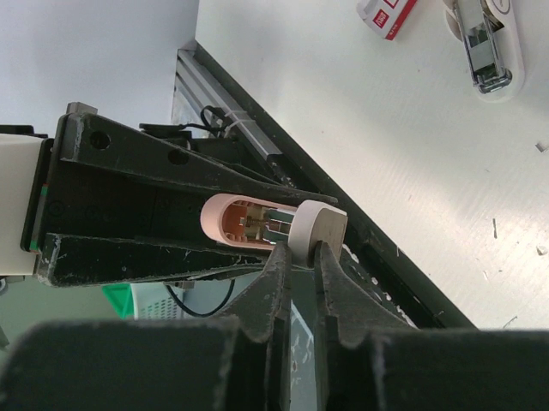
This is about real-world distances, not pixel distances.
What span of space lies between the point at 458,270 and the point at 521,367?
236 mm

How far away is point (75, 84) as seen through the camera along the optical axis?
0.646m

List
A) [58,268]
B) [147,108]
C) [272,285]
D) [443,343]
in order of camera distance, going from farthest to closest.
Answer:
[147,108] > [58,268] > [272,285] > [443,343]

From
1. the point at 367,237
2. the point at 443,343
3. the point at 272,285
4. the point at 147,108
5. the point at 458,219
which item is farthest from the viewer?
the point at 147,108

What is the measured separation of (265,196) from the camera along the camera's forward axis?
17.6cm

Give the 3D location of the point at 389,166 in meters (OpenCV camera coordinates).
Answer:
(0.091, -0.031, 0.284)

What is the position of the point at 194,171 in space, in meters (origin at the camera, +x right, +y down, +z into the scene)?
(-0.036, -0.015, 0.173)

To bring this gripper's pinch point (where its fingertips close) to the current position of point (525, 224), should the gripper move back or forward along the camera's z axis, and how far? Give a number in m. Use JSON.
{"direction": "forward", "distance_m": 0.050}

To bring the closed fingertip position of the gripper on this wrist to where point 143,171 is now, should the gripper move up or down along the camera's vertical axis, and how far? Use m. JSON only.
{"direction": "up", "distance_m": 0.032}

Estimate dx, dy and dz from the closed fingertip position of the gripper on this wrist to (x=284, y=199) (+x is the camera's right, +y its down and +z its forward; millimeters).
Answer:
(-7, -20, 27)

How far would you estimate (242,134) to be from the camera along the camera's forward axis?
47.9 cm

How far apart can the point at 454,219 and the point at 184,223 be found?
174mm

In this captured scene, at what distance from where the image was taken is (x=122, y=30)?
62.2 cm

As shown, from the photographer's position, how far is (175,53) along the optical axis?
2.235 ft

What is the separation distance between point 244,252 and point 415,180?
0.154 m

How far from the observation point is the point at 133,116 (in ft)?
2.370

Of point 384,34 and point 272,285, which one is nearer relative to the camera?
point 272,285

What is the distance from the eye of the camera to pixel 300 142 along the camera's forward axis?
0.387 m

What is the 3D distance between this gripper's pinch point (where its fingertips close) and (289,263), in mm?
17

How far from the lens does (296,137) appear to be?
39.3 cm

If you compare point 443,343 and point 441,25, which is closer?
point 443,343

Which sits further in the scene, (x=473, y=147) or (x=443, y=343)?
(x=473, y=147)

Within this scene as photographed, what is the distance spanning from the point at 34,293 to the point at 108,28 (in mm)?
669

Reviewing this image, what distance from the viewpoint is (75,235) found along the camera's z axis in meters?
0.164

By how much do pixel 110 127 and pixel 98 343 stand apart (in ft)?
0.469

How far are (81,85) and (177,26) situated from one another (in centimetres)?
19.0

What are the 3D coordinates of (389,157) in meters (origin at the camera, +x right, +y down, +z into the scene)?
(0.091, -0.038, 0.284)
